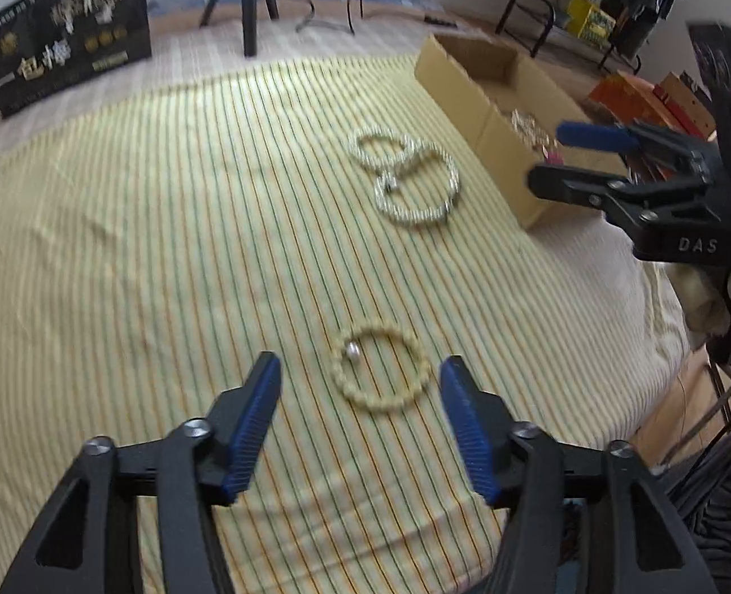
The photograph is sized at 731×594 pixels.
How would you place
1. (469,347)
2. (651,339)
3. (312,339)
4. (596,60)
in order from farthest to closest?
1. (596,60)
2. (651,339)
3. (469,347)
4. (312,339)

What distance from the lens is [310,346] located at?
20.5cm

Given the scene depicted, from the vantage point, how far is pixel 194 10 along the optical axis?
1.224 ft

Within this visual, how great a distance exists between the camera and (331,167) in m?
0.266

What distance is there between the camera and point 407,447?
0.192 m

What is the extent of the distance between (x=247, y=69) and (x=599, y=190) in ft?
1.146

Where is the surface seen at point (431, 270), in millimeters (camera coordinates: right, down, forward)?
(48, -19, 248)

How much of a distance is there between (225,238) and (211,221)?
0.061 ft

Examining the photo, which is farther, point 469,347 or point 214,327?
point 469,347

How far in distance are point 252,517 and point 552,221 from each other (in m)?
0.336

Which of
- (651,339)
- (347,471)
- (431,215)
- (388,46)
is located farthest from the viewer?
(388,46)

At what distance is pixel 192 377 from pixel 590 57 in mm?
3271

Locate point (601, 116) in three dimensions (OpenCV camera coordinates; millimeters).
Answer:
(1194, -869, 1266)

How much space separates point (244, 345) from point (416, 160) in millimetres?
206

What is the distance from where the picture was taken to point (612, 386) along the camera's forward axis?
243 mm

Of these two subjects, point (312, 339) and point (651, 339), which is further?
point (651, 339)

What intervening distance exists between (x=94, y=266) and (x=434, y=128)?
329 mm

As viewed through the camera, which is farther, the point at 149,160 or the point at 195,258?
the point at 149,160

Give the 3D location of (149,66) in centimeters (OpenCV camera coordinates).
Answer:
(-25.6, -26.7, 28.4)

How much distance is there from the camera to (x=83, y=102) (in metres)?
0.241

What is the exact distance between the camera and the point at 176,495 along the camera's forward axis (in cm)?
5.1

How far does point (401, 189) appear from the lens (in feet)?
0.898

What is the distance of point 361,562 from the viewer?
0.513ft
